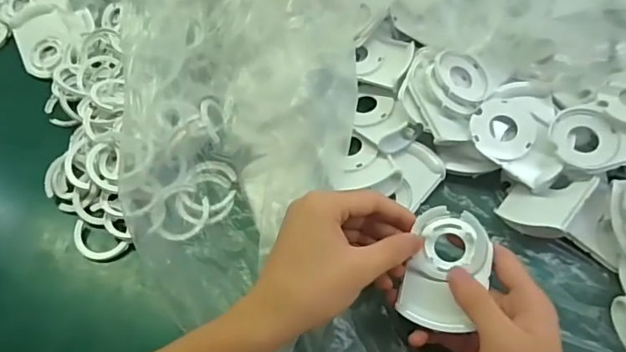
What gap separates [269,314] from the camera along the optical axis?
298 millimetres

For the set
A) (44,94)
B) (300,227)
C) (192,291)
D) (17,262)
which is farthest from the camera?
(44,94)

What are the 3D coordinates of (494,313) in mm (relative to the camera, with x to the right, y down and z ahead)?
(110, 84, 309)

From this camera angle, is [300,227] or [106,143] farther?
[106,143]

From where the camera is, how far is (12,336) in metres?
0.396

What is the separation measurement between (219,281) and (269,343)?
0.363 feet

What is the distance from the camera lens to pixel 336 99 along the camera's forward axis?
1.421 ft

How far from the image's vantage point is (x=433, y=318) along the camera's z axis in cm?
34.3

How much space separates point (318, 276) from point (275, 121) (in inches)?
6.26

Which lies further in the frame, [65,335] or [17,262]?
[17,262]

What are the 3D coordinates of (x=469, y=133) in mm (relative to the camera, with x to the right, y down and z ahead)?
(132, -36, 424)

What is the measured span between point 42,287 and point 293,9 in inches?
12.52

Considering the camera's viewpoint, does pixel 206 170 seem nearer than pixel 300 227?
No

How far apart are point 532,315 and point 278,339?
0.158m

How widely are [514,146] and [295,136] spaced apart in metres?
0.182

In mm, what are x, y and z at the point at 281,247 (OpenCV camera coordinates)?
(-20, 45, 319)

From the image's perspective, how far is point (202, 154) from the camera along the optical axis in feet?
1.470

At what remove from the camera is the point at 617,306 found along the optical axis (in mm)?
375

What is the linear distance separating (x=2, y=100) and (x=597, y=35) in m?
0.597

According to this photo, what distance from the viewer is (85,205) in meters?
0.434

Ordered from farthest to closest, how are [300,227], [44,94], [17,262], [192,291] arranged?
[44,94] → [17,262] → [192,291] → [300,227]

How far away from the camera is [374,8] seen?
1.590 ft

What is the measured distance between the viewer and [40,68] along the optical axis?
537 mm
